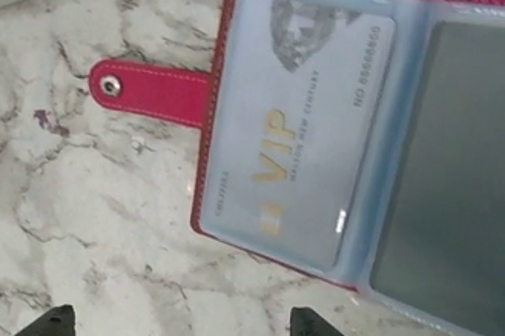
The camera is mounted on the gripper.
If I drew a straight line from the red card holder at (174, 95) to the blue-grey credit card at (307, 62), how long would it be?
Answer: 6.3cm
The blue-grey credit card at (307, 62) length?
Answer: 8.8cm
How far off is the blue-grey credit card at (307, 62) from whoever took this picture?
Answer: 19.9cm
